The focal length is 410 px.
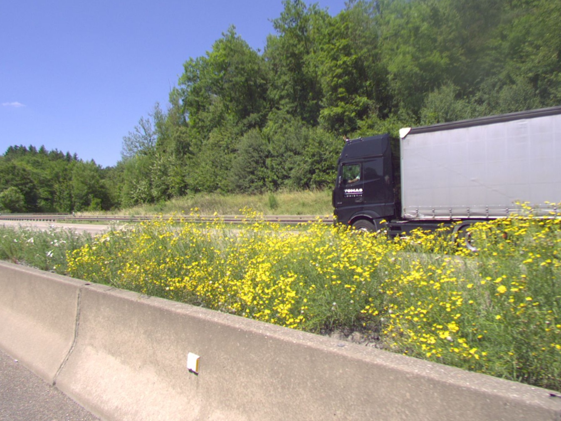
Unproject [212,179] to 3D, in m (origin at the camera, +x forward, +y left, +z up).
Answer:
(41.78, 6.88, 3.10)

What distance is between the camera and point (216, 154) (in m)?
44.1

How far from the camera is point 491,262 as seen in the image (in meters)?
2.86

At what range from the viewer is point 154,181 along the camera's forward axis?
48.4 meters

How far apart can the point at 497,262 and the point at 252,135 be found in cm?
3711

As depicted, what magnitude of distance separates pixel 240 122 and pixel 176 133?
9678 millimetres

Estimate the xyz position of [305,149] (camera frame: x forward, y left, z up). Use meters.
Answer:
(35.48, -2.11, 5.11)

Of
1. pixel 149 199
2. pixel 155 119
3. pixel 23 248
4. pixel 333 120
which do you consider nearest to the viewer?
pixel 23 248

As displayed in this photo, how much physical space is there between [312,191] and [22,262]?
29.1 metres

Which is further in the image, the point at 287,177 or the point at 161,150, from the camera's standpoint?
the point at 161,150

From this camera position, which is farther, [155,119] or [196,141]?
[155,119]

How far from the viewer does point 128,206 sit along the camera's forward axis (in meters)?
51.7

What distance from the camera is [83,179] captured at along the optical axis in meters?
66.2

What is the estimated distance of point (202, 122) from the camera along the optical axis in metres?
55.8

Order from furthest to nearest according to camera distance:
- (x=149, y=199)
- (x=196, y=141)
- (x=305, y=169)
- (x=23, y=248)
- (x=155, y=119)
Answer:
(x=155, y=119)
(x=196, y=141)
(x=149, y=199)
(x=305, y=169)
(x=23, y=248)

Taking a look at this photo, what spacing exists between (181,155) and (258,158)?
15005mm

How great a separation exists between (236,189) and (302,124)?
30.9 ft

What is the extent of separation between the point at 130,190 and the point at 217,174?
50.9 ft

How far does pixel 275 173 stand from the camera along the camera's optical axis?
122ft

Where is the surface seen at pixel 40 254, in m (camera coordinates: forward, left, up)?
(5.95, 3.47, -0.61)

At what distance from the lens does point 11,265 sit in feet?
21.2

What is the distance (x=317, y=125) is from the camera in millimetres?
41309

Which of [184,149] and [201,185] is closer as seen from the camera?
[201,185]
